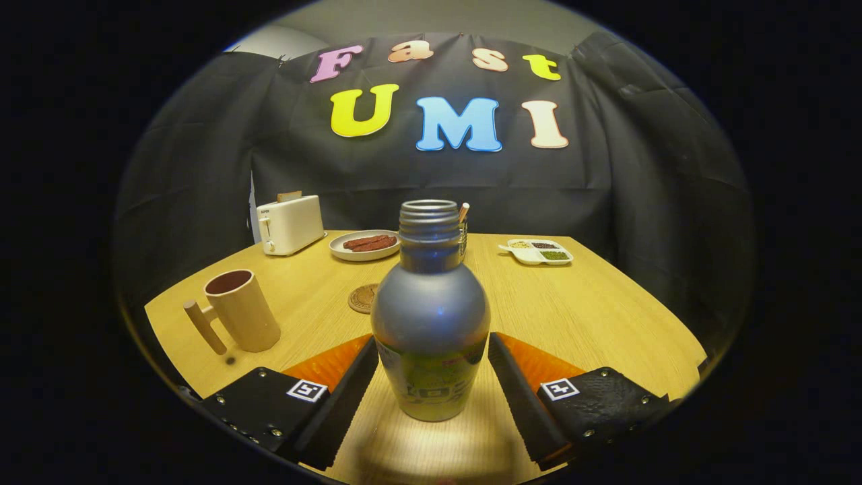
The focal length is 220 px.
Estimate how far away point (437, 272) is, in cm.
9.7
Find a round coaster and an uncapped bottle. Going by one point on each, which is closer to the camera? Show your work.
Round coaster: at (361, 298), depth ≈ 30.9 cm
Uncapped bottle: at (431, 316), depth ≈ 8.8 cm
Compare the depths: 8.8 < 30.9
Closer: uncapped bottle
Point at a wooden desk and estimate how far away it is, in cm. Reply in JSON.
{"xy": [592, 316], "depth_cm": 24.0}
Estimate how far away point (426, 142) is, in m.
0.713
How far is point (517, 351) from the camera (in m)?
0.114
